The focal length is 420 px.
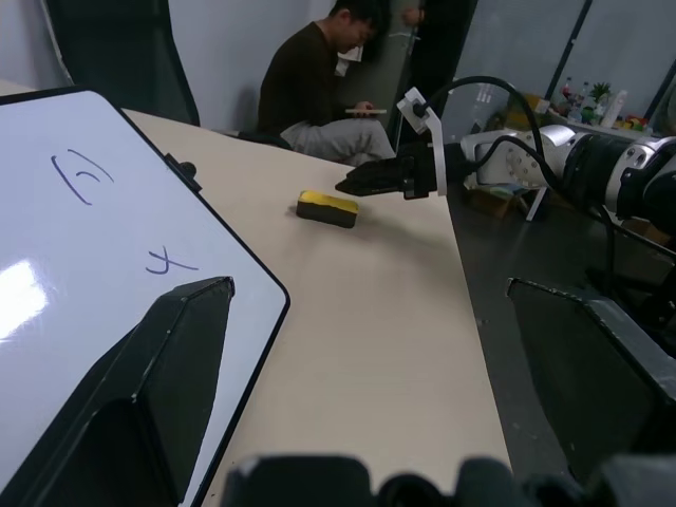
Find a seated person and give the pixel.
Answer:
(318,89)

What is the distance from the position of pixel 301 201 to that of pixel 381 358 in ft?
0.722

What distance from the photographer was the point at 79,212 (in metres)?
0.204

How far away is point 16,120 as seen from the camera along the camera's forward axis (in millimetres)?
200

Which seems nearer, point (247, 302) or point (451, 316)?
point (247, 302)

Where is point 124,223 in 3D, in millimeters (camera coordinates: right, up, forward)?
(-117, 19, 224)

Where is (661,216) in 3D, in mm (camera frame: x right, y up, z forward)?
(261, 35, 331)

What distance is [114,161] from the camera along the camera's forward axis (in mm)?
241

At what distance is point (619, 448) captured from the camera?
66 mm

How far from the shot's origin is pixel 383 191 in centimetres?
47.8

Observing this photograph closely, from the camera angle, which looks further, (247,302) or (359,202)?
(359,202)

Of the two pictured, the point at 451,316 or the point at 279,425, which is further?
the point at 451,316

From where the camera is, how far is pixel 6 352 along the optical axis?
0.489 ft

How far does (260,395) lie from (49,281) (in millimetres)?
125

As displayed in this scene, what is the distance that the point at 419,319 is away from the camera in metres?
0.346

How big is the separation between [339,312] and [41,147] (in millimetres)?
219

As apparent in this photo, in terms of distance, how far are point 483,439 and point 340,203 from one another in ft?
0.948

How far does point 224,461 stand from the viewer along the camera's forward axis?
0.203 metres
